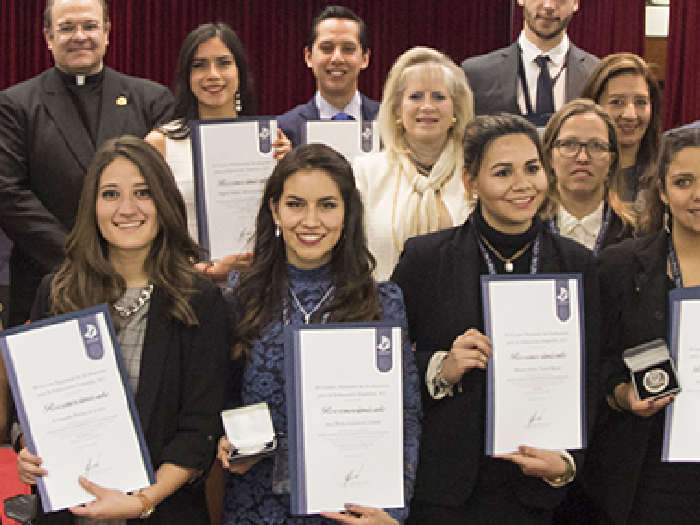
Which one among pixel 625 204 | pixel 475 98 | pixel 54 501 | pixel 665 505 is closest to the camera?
pixel 54 501

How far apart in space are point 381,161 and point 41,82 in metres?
1.19

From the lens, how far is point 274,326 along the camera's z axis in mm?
2482

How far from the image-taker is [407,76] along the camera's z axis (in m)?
3.10

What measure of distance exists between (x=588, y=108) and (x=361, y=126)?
0.59 metres

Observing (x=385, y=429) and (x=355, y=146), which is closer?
(x=385, y=429)

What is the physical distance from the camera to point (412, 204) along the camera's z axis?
3071 millimetres

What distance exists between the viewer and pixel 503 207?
104 inches

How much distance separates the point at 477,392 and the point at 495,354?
12cm

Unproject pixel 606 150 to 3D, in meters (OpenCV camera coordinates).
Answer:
(0.64, -0.28, 3.10)

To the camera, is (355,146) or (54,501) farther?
(355,146)

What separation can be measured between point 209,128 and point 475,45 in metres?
8.57

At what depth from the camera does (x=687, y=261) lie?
9.26 ft

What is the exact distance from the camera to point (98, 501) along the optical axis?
7.50ft

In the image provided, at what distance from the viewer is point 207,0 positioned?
1120cm

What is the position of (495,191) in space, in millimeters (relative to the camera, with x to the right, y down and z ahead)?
(312, -151, 2630)

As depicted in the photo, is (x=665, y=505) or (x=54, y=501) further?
(x=665, y=505)

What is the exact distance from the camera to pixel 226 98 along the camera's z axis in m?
3.44

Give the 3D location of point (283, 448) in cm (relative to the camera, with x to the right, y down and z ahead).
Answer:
(-14, 38, 242)

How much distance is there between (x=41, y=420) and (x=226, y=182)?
3.06 feet

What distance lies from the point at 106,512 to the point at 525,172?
1.15m

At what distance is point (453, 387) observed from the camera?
2569 millimetres

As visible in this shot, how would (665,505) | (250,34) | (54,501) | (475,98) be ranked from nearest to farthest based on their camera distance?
(54,501) → (665,505) → (475,98) → (250,34)
